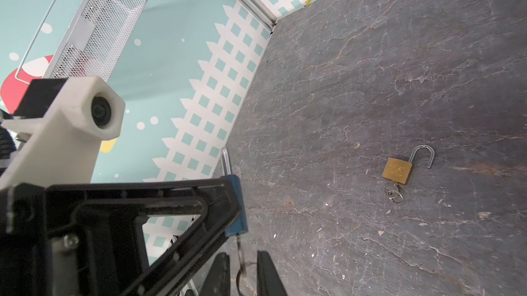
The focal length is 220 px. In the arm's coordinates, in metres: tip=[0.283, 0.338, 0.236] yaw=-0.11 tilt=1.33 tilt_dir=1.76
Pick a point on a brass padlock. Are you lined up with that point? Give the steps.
Brass padlock: pixel (397, 169)
Where the gripper would land if lowered straight down: (240, 268)
Error right in the picture ≈ 0.035 m
Error up in the picture ≈ 0.122 m
Picture right, in the arm's axes = (cos(yaw), sin(yaw)) = (cos(-0.11), sin(-0.11)) = (0.994, -0.110)
Picture up, in the arm's axes = (-sin(yaw), cos(yaw)) = (0.110, 0.994)
Move = error right × picture right + error up × picture up = 0.035 × (0.994, -0.110) + 0.122 × (0.110, 0.994) = (0.048, 0.117) m
Goal = tip + move = (0.283, 0.338) + (0.048, 0.117) = (0.331, 0.455) m
Distance to move = √(0.048² + 0.117²) = 0.126 m
Lined up (within 0.02 m)? 0.126 ≥ 0.02, so no
